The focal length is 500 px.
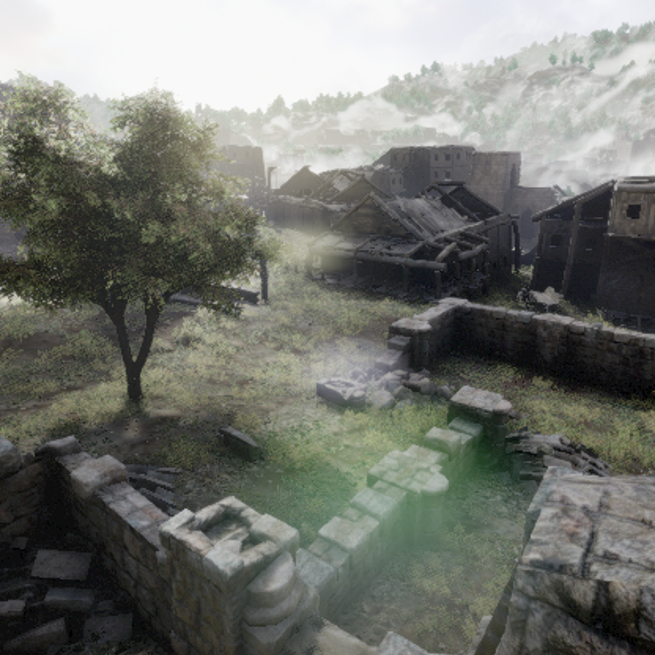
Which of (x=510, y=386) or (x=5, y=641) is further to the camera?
(x=510, y=386)

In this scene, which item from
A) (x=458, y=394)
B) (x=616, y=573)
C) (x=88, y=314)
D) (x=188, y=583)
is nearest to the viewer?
(x=616, y=573)

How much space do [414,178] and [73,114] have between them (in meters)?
71.0

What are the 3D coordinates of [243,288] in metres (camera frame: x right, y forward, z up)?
(-4.85, 28.89, 2.27)

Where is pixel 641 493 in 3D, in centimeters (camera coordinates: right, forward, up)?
(230, 378, -121)

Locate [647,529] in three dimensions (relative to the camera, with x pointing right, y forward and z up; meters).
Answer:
(2.05, 3.31, -1.29)

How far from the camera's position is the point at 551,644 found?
3.05 meters

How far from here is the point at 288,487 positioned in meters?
13.3

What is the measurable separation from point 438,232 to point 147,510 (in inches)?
1333

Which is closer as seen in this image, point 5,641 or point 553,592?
point 553,592

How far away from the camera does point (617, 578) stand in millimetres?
2931

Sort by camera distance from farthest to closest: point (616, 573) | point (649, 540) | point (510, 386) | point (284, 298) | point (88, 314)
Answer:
1. point (284, 298)
2. point (88, 314)
3. point (510, 386)
4. point (649, 540)
5. point (616, 573)

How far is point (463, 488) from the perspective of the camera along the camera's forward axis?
1389cm

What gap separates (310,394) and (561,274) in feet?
101

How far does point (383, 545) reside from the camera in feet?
34.5

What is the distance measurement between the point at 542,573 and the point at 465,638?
700 cm

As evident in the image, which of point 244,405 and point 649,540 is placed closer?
point 649,540

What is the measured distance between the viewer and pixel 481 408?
14.7 meters

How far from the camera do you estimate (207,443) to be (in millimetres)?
14447

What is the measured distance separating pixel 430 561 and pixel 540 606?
8.34 m

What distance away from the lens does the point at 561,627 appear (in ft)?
9.94

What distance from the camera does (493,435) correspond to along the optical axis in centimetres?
1502

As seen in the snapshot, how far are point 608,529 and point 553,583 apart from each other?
58 cm
